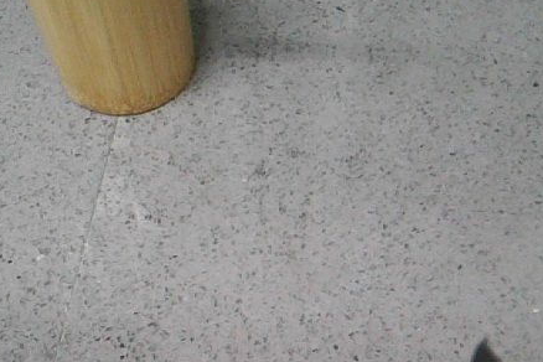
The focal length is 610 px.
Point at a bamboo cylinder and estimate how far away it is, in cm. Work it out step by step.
Position in the image: (113, 22)
Opposite edges: (45, 40), (191, 40)
Apparent size = 191 - 45 = 146 px
True size: about 7.5 cm
Depth = focal length * true size / apparent size = 610 * 7.5 / 146 = 31.3 cm
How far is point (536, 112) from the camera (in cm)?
34.4
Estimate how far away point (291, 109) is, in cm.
34.8
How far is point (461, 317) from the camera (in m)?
0.285
